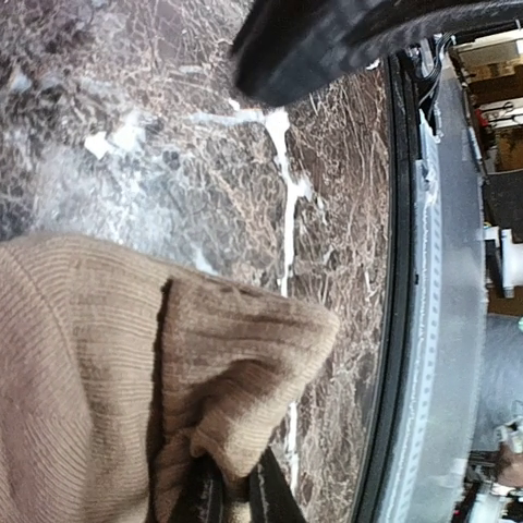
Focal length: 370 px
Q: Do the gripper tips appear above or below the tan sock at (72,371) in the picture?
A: Below.
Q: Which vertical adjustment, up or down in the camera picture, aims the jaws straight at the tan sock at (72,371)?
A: Up.
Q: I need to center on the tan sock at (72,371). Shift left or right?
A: Left.
